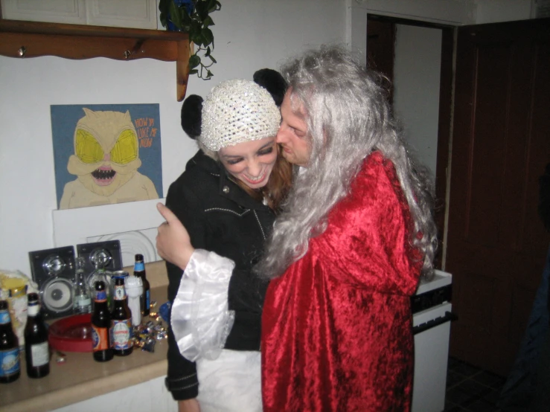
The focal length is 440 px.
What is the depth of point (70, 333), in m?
1.424
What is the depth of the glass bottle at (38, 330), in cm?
122.5
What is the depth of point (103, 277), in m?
1.631
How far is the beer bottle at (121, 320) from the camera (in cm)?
132.6
